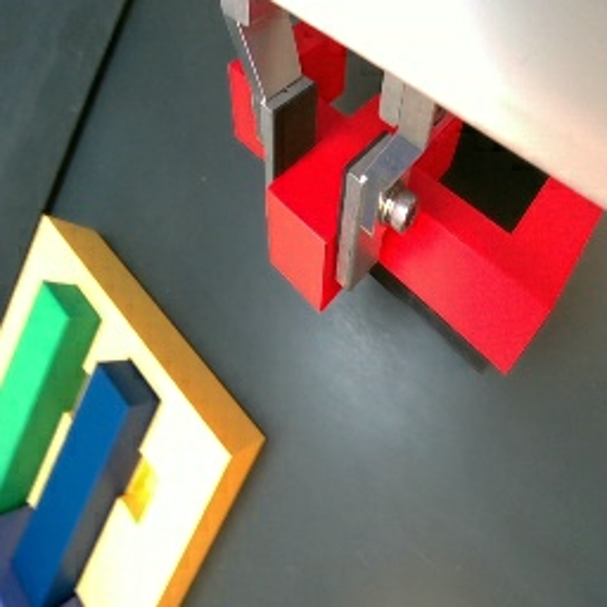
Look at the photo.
Which would the camera see as farther away: pixel column 188, row 200 or pixel column 318, row 188?
=> pixel column 188, row 200
Find the real distance, not the image one, between pixel column 133, row 487 and pixel column 344, row 157.
=> about 242 millimeters
I want to know how far pixel column 188, row 200 is from pixel column 77, row 290.
=> about 105 millimeters
From the camera, how far is pixel column 344, row 157?
=> about 160 millimeters
Measure the straight-line distance from pixel column 250, row 77 to pixel column 461, row 482.
=> about 216 millimeters
What's the camera's distance to pixel column 461, row 482?
=> about 235 millimeters
